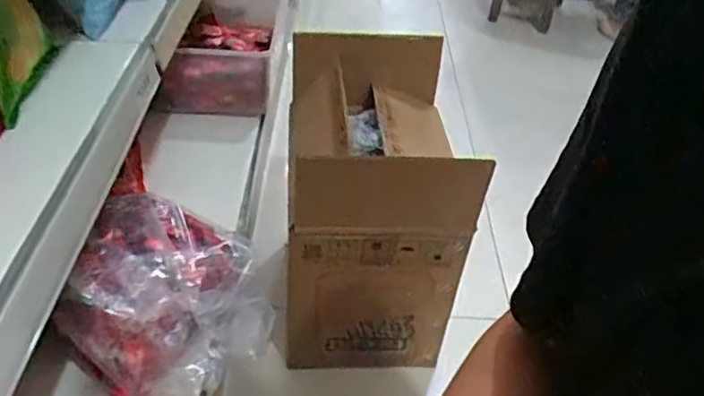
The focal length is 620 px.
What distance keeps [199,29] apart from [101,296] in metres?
0.763

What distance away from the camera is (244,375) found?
1.012 meters

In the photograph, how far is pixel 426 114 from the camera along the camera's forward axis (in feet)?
3.464

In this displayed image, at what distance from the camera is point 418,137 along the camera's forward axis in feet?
3.388

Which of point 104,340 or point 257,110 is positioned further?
point 257,110

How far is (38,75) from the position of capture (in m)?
0.747

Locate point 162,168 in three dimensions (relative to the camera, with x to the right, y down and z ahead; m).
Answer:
(-0.380, -0.058, 1.241)

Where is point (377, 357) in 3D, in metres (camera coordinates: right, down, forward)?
(0.042, 0.263, 1.016)

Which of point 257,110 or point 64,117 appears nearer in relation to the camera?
point 64,117

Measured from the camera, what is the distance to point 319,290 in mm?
898

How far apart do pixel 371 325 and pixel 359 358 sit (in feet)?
0.297

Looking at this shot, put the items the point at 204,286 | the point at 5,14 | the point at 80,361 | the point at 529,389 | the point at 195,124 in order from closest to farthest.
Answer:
the point at 529,389, the point at 5,14, the point at 80,361, the point at 204,286, the point at 195,124

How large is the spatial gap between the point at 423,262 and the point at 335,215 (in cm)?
17.1

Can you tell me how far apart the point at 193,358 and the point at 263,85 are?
2.232 feet

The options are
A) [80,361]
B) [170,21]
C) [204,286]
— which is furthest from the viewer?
[170,21]

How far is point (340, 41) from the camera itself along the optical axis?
1.022m

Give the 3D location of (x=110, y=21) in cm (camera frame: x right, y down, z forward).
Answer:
(-32.3, -23.7, 82.8)

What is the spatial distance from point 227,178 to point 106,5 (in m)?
0.568

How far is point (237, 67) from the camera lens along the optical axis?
4.011 ft

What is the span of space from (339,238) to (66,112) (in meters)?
0.411

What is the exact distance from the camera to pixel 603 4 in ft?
8.073

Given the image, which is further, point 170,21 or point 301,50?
point 301,50

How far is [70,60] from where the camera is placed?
79.7cm
